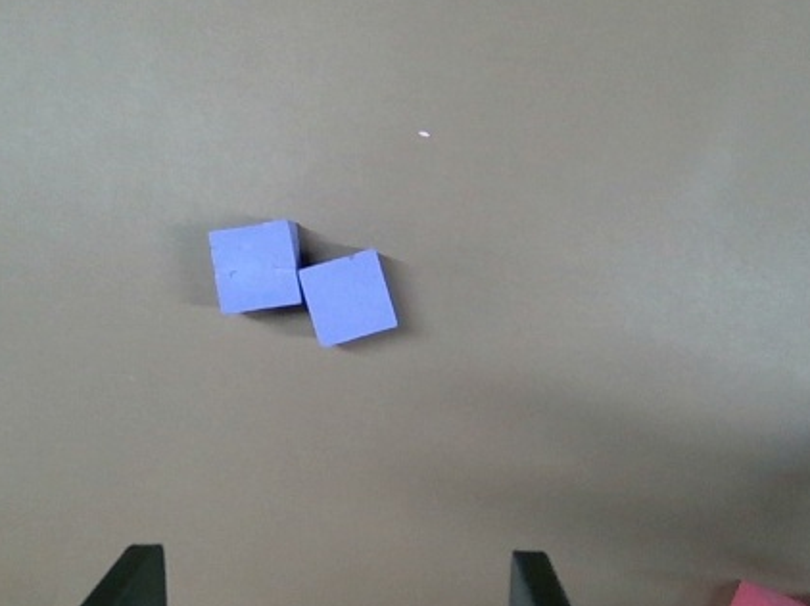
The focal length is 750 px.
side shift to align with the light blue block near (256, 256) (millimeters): left: 83
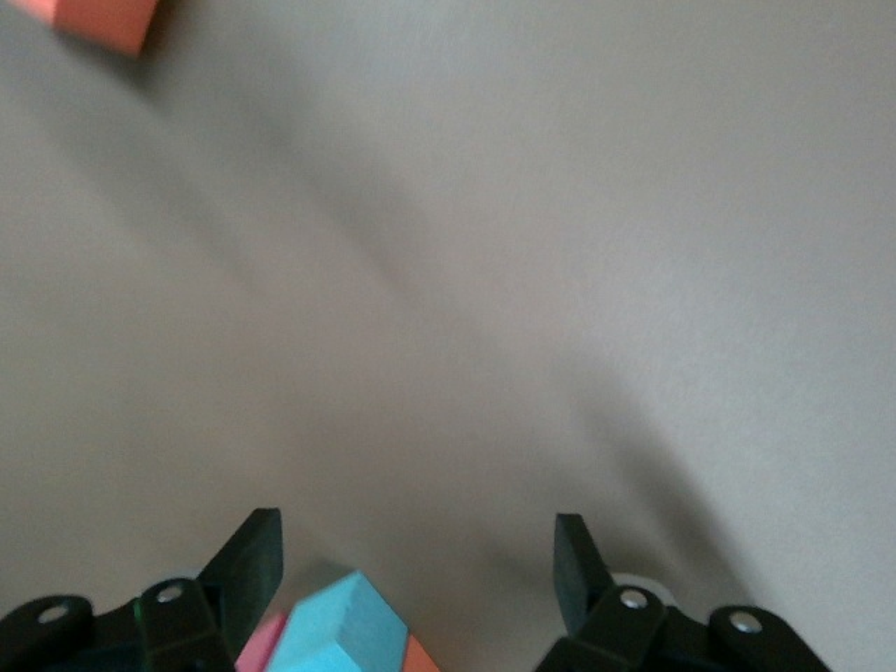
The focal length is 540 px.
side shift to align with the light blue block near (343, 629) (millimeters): left: 56
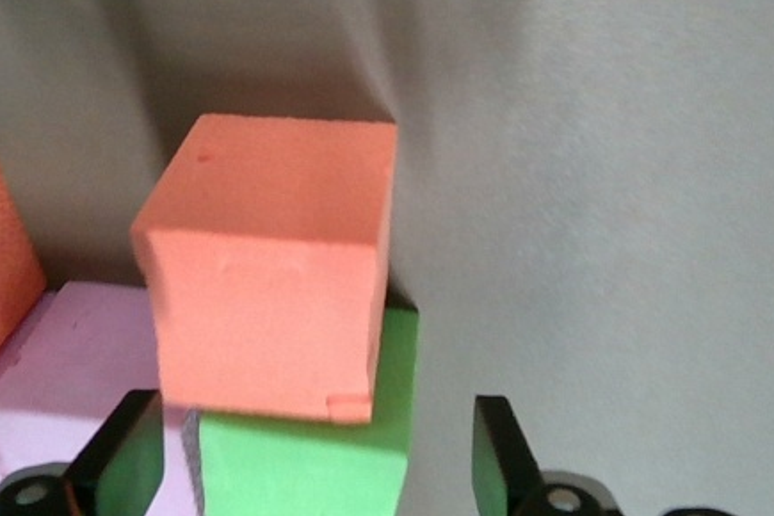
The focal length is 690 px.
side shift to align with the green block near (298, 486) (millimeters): left: 9
